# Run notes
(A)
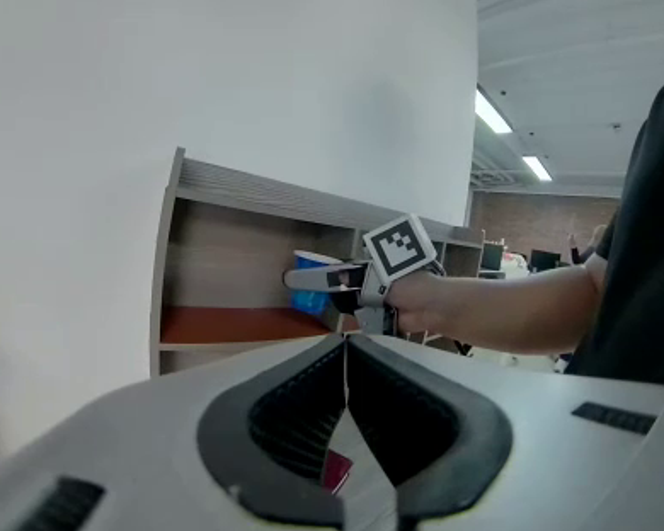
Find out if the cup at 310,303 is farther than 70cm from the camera no
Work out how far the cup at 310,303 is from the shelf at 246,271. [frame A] ~20.4cm
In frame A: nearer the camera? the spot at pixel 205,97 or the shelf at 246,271 the spot at pixel 205,97
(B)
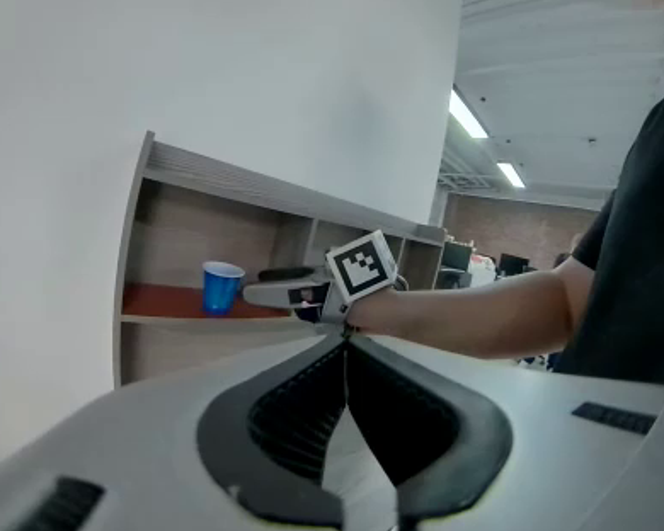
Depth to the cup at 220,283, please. ~42.3cm
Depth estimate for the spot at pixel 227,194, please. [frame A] ~43.0cm
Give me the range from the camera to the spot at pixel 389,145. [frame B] ~75.0cm
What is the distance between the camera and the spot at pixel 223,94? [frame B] ~42.1cm
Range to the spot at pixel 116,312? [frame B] ~32.1cm
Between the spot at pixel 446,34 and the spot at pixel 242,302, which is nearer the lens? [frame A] the spot at pixel 242,302
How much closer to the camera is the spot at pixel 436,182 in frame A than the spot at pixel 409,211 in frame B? 11.9cm
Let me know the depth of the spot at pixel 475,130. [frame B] ~214.0cm
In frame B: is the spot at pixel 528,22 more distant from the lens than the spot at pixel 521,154 no
